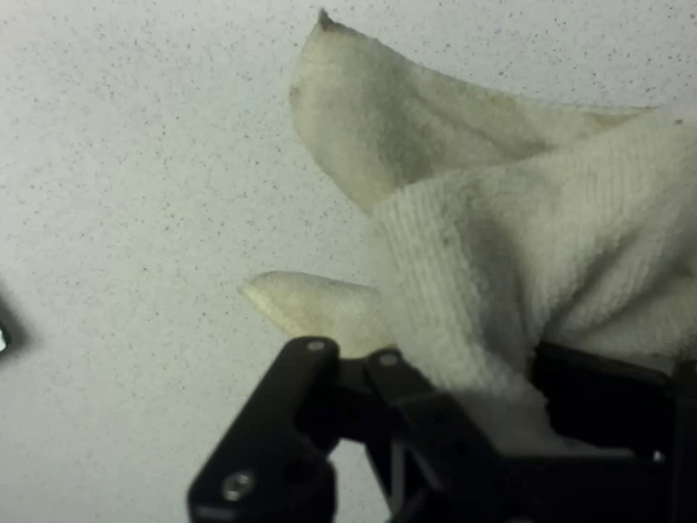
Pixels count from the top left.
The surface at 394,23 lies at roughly 12 inches from the camera.
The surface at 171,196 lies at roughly 14 inches from the camera.
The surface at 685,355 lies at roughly 5 inches from the camera.
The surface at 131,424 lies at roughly 17 inches from the camera.
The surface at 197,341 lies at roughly 16 inches from the camera.
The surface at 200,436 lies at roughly 17 inches from the camera.
